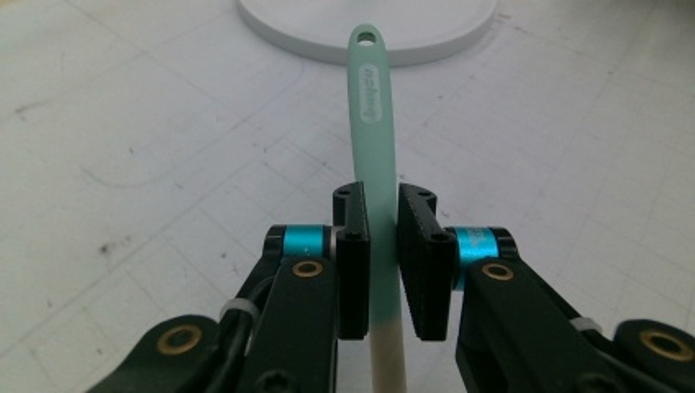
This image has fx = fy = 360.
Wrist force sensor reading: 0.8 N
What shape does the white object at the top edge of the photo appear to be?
It appears to be a flat, round disc.
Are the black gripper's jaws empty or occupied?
Occupied
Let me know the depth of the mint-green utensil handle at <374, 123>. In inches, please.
Close to 4.3 in.
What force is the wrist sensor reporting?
0.8 N
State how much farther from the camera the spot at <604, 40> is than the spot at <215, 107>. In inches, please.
2.1 in, approximately.
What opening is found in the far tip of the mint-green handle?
Hole
